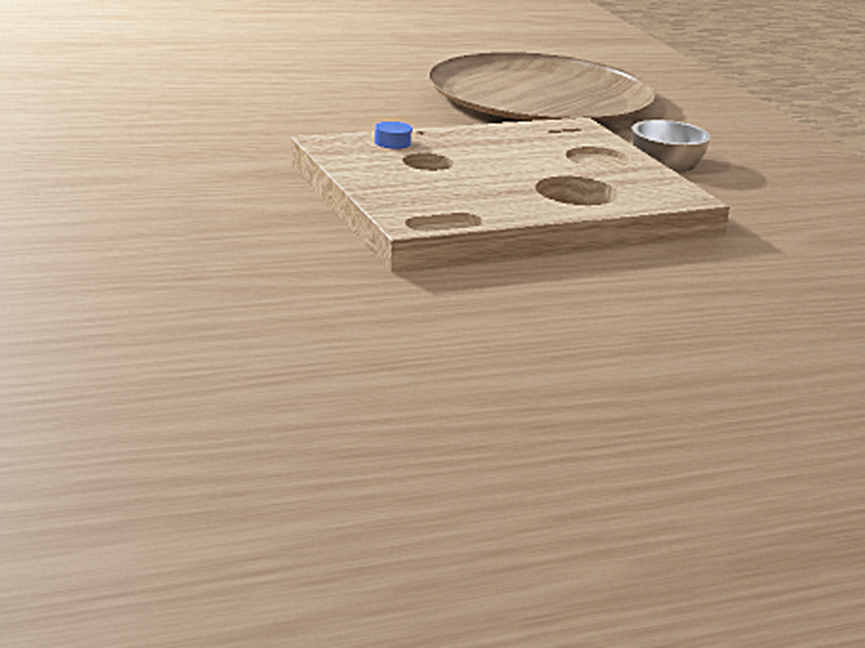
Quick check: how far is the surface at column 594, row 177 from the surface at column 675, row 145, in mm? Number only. 92
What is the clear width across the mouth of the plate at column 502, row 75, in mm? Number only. 174
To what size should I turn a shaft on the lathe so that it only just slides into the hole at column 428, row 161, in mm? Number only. 33
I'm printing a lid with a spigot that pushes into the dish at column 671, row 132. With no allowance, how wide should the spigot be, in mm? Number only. 47
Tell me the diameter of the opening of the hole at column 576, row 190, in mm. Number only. 51
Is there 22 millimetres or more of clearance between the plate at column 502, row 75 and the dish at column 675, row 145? Yes
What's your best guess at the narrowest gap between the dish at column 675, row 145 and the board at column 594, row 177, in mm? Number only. 10
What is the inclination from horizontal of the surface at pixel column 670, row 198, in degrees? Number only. 0
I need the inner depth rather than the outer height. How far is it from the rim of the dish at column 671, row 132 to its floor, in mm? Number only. 20
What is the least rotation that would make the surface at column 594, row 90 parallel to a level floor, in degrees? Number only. 1
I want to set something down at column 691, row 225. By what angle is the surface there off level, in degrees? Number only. 90
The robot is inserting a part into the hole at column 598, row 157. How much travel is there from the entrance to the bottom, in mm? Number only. 5
